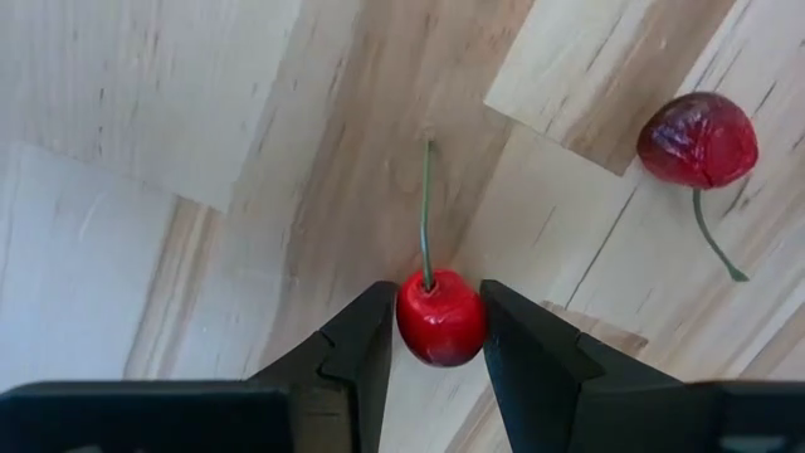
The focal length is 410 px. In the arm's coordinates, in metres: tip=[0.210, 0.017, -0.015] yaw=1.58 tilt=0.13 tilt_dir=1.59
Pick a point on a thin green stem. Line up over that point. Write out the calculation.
Thin green stem: pixel (425, 215)
Where the gripper would land: (443, 301)
Offset right in the image ≈ -0.005 m
Offset up in the image ≈ 0.024 m
Image right, in the arm's axes = (cos(yaw), sin(yaw)) = (cos(1.58), sin(1.58)) = (-0.009, 1.000)
Image up, in the arm's axes = (-sin(yaw), cos(yaw)) = (-1.000, -0.009)
Move = offset right × image right + offset up × image up = -0.005 × (-0.009, 1.000) + 0.024 × (-1.000, -0.009) = (-0.024, -0.005) m
New position = tip + move = (0.210, 0.017) + (-0.024, -0.005) = (0.186, 0.012) m
Distance to move = √((-0.024)² + (-0.005)²) = 0.025 m
Already lined up (within 0.02 m)? 0.025 ≥ 0.02, so no
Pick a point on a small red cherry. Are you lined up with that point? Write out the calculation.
Small red cherry: pixel (439, 318)
Where the gripper would land: (443, 301)
Offset right in the image ≈ -0.004 m
Offset up in the image ≈ 0.004 m
Image right, in the arm's axes = (cos(yaw), sin(yaw)) = (cos(1.58), sin(1.58)) = (-0.009, 1.000)
Image up, in the arm's axes = (-sin(yaw), cos(yaw)) = (-1.000, -0.009)
Move = offset right × image right + offset up × image up = -0.004 × (-0.009, 1.000) + 0.004 × (-1.000, -0.009) = (-0.004, -0.004) m
New position = tip + move = (0.210, 0.017) + (-0.004, -0.004) = (0.206, 0.013) m
Distance to move = √((-0.004)² + (-0.004)²) = 0.006 m
Lined up (within 0.02 m)? 0.006 < 0.02, so yes
